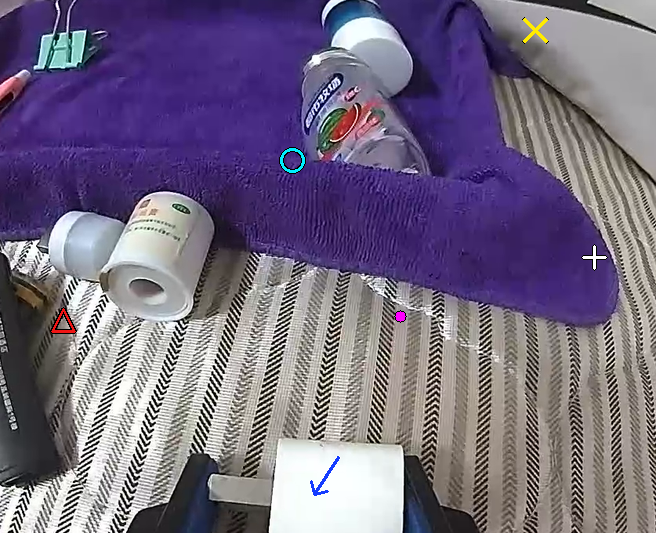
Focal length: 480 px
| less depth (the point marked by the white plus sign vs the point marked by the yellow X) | The point marked by the white plus sign. |
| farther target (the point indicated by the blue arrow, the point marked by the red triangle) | The point marked by the red triangle. |
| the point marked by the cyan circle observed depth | 14.1 centimetres. |
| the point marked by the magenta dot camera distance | 15.1 centimetres. |
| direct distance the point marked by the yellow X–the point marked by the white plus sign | 15.1 centimetres. |
